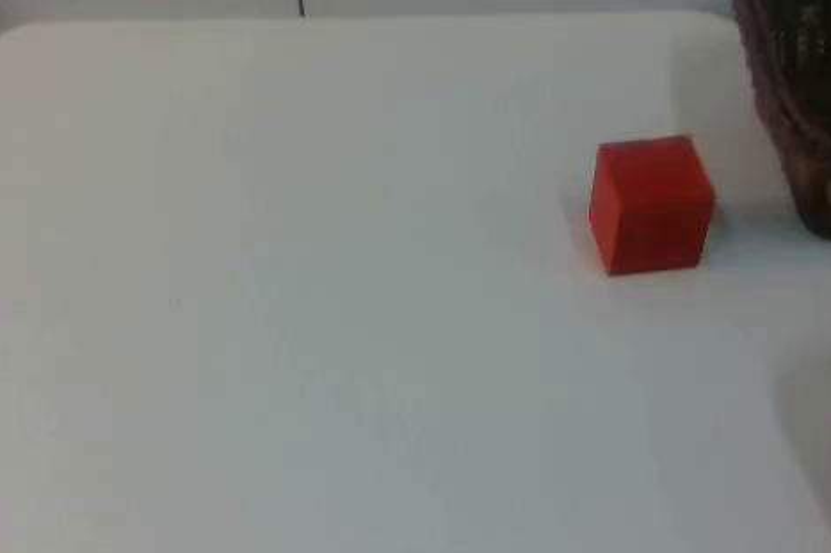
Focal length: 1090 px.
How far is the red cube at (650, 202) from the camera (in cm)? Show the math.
Actual span ≈ 6.6 cm
Edges: (645, 141), (657, 268)
Span in pixels = √((657 - 645)² + (268 - 141)²) = 128 px
Depth = focal length · actual span / span in pixels = 1090 · 6.6 / 128 = 56.2 cm
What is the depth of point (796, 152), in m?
0.530
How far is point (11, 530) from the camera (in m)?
0.484
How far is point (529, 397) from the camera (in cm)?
52.5
